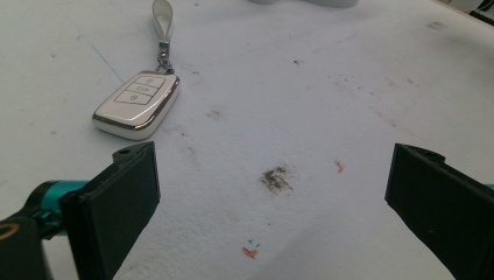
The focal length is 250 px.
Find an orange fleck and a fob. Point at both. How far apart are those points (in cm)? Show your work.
Orange fleck: pixel (251, 253), depth ≈ 14.5 cm
Fob: pixel (129, 114), depth ≈ 17.2 cm
Offset in the image plane ≈ 11.7 cm
Depth offset = 17.2 - 14.5 = 2.7 cm
Straight-line distance = √(offset in the image plane² + depth offset²) = √(11.7² + 2.7²) = 12.0 cm
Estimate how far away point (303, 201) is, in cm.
17.4
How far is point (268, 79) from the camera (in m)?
0.252
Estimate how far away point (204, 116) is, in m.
0.206
